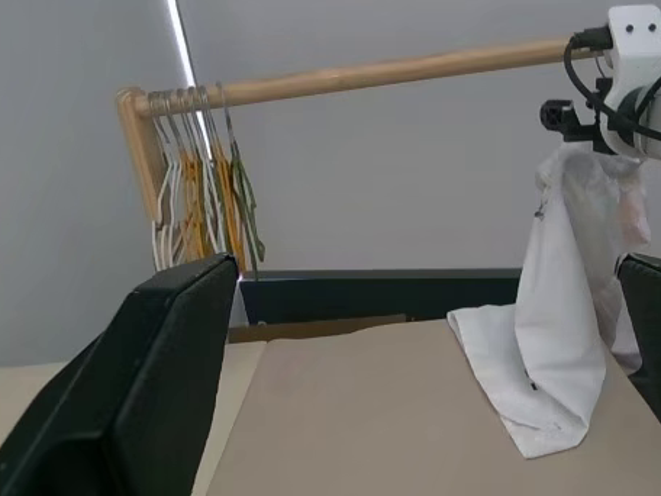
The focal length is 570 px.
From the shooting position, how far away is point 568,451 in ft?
1.52

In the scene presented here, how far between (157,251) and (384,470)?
0.32m

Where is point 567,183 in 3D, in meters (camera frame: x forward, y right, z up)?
(0.529, 0.223, 0.061)

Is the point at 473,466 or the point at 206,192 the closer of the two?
the point at 473,466

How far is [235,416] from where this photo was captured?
0.61 meters

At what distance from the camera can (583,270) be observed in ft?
1.73

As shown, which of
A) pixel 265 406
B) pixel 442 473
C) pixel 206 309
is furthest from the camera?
pixel 265 406

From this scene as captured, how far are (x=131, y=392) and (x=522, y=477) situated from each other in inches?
17.71

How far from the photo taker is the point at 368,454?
1.669 ft

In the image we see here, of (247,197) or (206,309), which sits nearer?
(206,309)

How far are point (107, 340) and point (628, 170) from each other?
1.759 ft

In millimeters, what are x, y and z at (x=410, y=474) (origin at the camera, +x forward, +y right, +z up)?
(475, 66, -188)

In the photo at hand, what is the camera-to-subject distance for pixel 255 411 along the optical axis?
0.61 m

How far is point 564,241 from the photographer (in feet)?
1.70

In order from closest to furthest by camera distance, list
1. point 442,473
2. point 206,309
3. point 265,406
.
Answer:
point 206,309 < point 442,473 < point 265,406

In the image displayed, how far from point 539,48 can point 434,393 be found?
0.36 metres

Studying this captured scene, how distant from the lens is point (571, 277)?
521 mm

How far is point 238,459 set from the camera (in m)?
0.54

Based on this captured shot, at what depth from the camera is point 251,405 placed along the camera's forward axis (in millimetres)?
624

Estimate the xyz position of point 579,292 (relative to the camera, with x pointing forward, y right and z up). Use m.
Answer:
(0.522, 0.230, -0.041)

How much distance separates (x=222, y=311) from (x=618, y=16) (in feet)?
1.36

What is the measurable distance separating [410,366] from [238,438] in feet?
0.64
